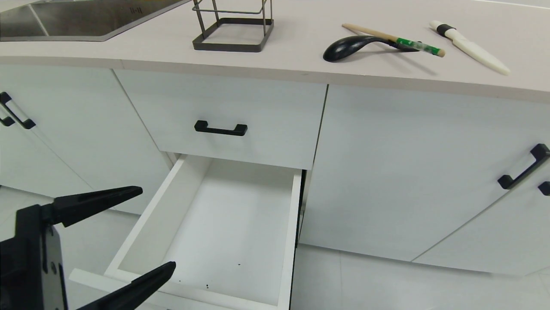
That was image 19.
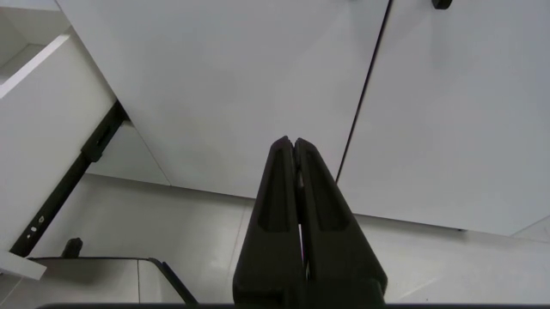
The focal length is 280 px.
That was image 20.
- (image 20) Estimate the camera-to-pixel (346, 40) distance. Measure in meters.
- Estimated at 0.324 m.
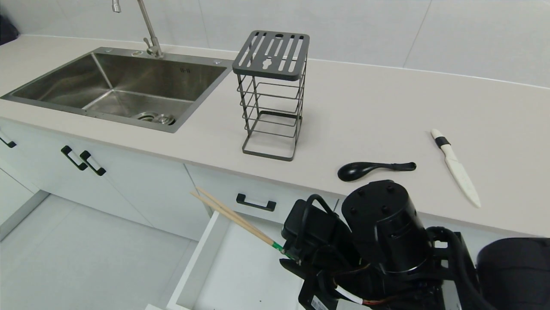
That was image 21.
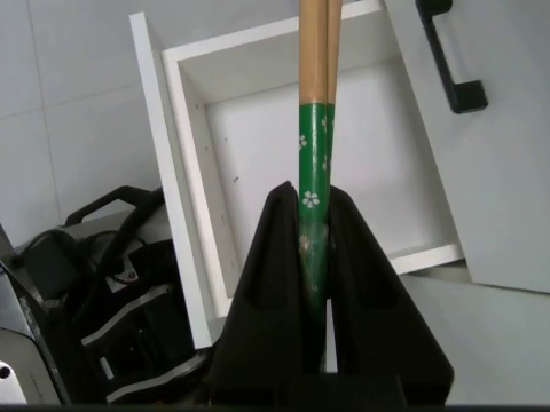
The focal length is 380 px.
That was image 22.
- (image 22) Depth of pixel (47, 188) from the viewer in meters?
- Pixel (47, 188) sits about 0.997 m away.
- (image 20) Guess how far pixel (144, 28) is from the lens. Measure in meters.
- 0.356 m.
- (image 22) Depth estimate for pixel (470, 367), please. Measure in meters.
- The depth is 0.427 m.
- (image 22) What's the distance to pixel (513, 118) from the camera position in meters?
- Depth: 0.245 m.
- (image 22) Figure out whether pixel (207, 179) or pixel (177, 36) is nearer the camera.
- Pixel (207, 179).
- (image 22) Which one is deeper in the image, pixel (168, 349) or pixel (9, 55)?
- I think pixel (9, 55).
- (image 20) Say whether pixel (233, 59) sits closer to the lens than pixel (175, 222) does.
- Yes.
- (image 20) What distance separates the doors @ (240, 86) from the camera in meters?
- Maybe 0.406 m.
